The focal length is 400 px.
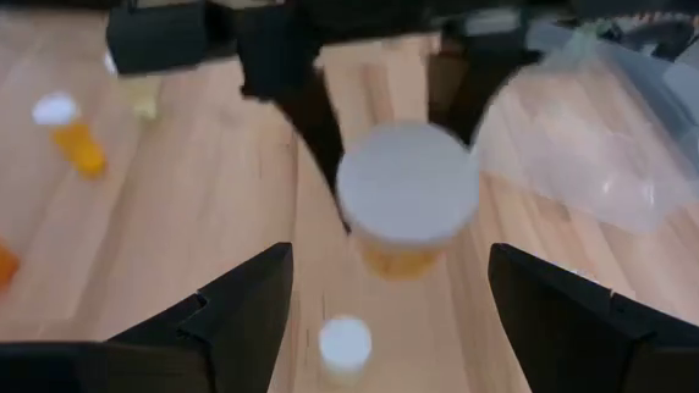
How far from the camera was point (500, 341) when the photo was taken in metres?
0.27

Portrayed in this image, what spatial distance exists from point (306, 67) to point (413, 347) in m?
0.20

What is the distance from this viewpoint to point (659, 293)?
11.58 inches

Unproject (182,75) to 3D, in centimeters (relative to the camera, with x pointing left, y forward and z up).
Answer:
(16.8, 40.1, 12.3)

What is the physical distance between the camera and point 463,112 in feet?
0.52

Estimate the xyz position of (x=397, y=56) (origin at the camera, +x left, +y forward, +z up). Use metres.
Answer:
(-0.055, 0.446, 0.159)

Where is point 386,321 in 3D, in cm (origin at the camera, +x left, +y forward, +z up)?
(-2.5, 26.8, -8.4)

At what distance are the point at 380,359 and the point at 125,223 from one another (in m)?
0.21

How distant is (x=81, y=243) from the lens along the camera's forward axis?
0.29 metres

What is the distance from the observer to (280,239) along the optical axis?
29.9 cm

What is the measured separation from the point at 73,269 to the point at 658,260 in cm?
43.9

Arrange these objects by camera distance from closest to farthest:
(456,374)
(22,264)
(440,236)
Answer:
(440,236) → (456,374) → (22,264)

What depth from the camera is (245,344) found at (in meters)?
0.07

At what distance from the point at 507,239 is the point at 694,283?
5.84 inches

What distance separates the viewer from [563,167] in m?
0.32

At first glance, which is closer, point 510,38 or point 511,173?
point 510,38

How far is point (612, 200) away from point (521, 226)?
7.5 centimetres

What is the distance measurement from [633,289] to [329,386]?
0.781 feet

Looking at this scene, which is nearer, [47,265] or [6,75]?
[47,265]

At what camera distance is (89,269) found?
0.901 feet

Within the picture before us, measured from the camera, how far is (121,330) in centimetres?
25.3

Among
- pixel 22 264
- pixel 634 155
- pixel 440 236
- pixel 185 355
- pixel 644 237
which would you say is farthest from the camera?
pixel 634 155

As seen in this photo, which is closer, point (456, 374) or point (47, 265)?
point (456, 374)
